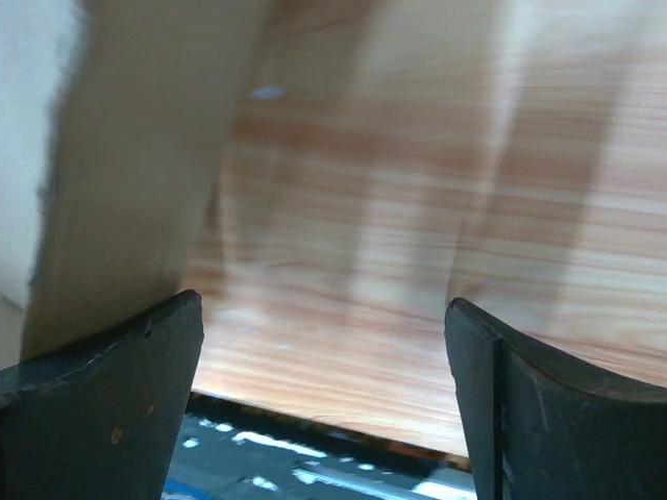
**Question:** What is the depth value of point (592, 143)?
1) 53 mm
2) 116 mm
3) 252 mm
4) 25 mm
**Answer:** 2

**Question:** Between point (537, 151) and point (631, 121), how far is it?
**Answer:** 23 mm

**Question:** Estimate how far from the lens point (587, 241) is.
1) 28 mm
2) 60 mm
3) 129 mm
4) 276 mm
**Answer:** 3

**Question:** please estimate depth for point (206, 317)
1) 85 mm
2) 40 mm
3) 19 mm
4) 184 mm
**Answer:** 4

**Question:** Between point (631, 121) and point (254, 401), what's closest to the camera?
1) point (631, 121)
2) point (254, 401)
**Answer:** 1

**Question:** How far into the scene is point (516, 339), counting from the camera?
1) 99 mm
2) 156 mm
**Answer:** 1

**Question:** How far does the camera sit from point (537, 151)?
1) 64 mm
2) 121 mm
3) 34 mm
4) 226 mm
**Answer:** 2

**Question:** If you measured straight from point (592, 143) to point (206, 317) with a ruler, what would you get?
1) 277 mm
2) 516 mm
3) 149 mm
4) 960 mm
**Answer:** 3

